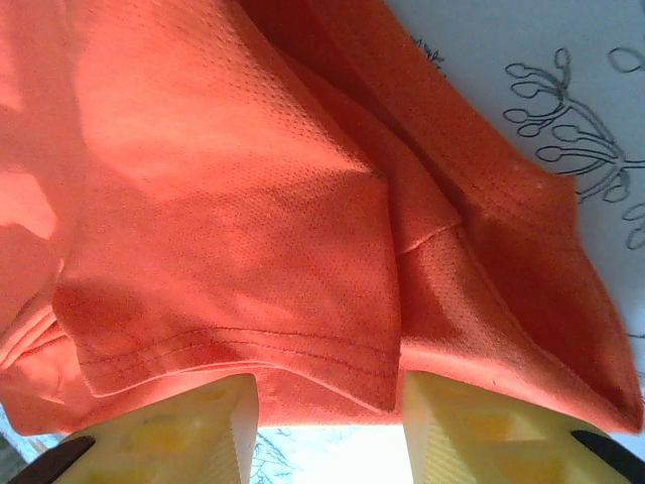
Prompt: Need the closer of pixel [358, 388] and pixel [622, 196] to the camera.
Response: That would be pixel [622, 196].

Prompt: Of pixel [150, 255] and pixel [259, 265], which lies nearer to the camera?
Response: Should be pixel [259, 265].

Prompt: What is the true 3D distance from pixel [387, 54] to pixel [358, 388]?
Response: ~8.3 cm

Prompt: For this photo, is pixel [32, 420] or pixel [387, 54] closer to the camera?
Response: The closer one is pixel [387, 54].

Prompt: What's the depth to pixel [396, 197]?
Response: It's roughly 9.6 cm from the lens.

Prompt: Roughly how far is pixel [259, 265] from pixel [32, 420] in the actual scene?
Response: Just about 41.9 cm.

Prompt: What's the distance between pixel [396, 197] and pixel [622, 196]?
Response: Roughly 4.7 cm in a straight line.

